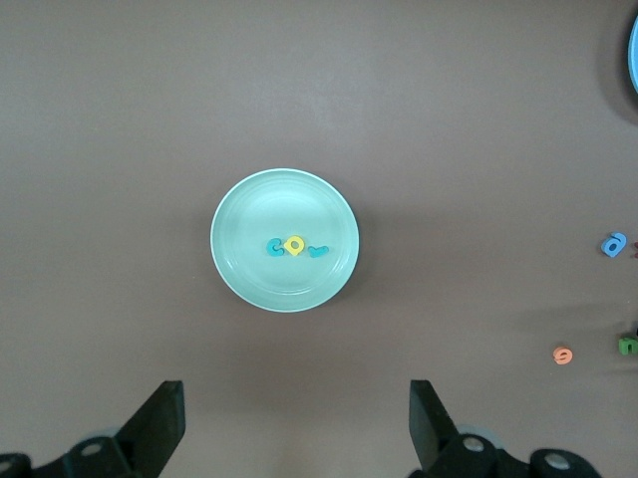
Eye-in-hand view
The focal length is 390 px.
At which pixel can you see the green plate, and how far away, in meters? (x=250, y=213), 0.526 meters
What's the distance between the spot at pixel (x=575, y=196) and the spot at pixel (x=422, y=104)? about 0.250 meters
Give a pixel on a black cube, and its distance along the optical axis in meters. not in frame
